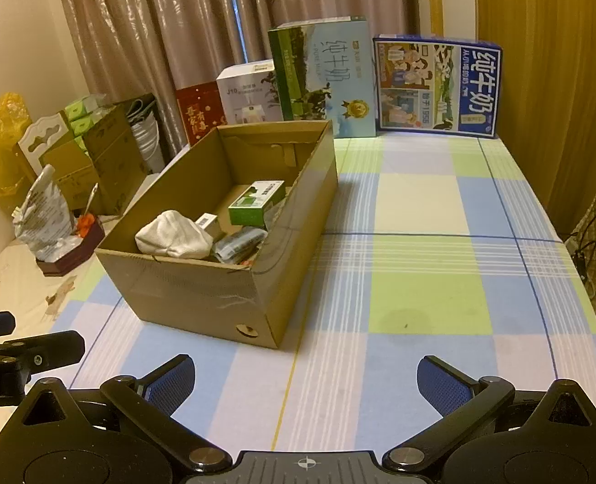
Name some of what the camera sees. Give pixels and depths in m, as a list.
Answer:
- open cardboard box (197, 287): 0.326 m
- small green carton (257, 202): 0.507 m
- crumpled white cloth (172, 234): 0.422 m

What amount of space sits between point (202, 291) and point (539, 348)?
37.7 cm

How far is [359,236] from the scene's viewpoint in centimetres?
49.8

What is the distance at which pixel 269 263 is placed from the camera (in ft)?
1.062

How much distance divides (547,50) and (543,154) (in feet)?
1.004

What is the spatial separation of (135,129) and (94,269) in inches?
46.67

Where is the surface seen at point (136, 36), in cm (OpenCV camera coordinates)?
(-83.0, -109.0, 140.0)

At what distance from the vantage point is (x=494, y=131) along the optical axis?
2.193ft

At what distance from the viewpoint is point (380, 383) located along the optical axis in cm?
31.8

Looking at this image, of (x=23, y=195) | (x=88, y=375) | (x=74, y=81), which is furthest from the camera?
(x=74, y=81)

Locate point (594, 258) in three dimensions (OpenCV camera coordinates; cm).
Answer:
(85.0, 2.1, 70.7)

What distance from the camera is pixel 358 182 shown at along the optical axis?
60.7 centimetres

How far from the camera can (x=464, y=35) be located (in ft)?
2.291

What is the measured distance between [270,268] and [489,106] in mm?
640

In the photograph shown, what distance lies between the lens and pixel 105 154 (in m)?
1.209

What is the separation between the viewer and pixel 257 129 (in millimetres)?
560

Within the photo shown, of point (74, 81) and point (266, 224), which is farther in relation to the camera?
point (74, 81)

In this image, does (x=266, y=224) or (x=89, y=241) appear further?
(x=89, y=241)
